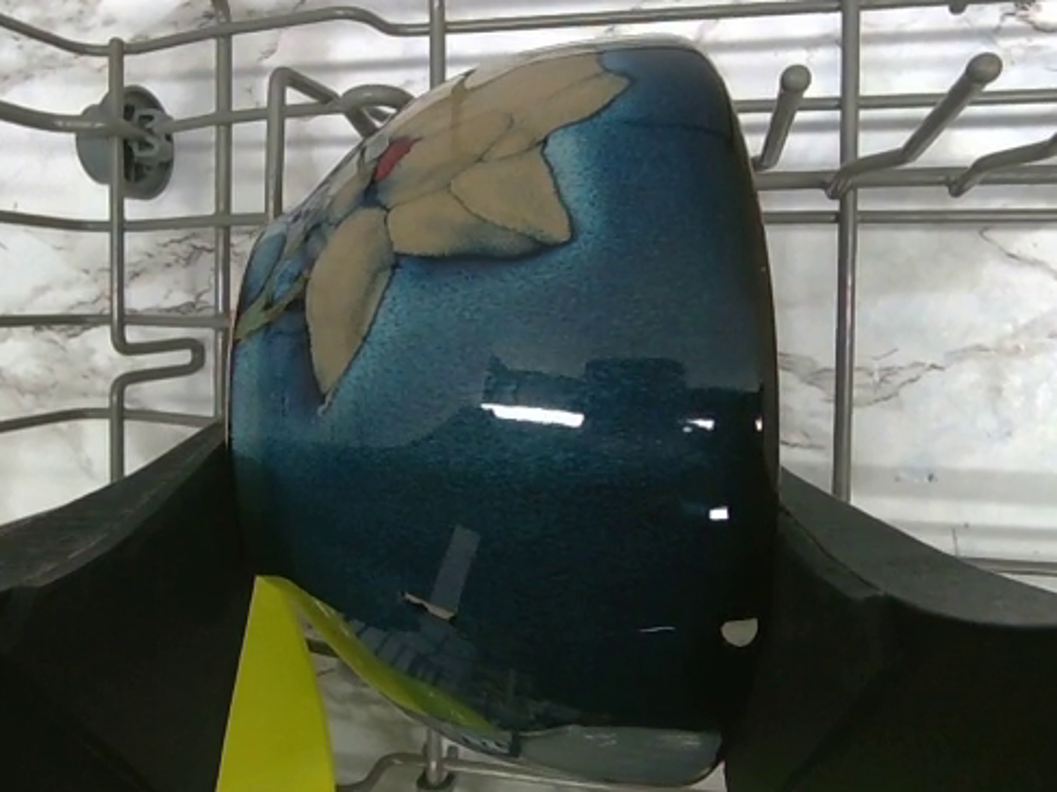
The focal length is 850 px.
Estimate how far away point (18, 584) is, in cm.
7.4
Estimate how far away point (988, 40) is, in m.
0.244
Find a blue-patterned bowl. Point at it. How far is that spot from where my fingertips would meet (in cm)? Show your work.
Where the fingertips would meet: at (476, 428), depth ≈ 14.9 cm
Blue-patterned bowl: at (504, 417), depth ≈ 9.7 cm
Forward = object depth − fingertip depth = 9.7 − 14.9 = -5.2 cm
Right of the fingertips ≈ 0.6 cm
Down from the fingertips ≈ -0.8 cm
Straight-line distance = √(forward² + right² + down²) = √((-5.2)² + 0.6² + (-0.8)²) = 5.3 cm
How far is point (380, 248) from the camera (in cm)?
10.6
